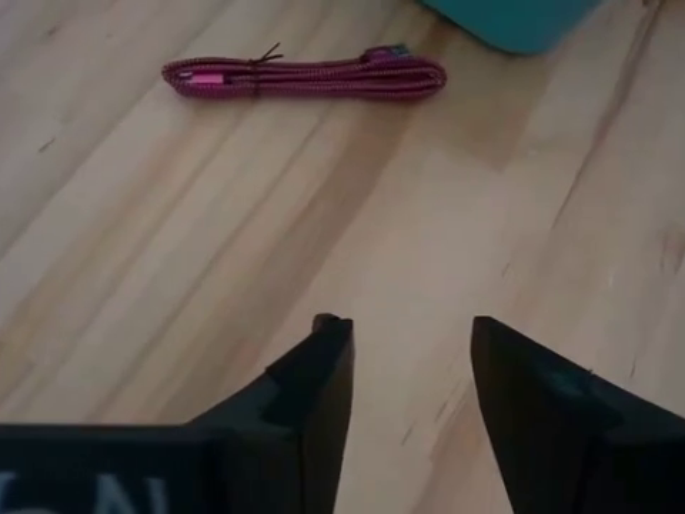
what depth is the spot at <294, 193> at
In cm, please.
~27.7 centimetres.
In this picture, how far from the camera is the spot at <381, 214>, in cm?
~28.0 centimetres.
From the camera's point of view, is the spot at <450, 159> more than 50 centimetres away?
No.
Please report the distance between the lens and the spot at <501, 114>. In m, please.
~0.307 metres.
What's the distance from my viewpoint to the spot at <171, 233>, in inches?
~10.4 inches.
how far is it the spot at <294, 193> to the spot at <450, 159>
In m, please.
~0.102 metres.
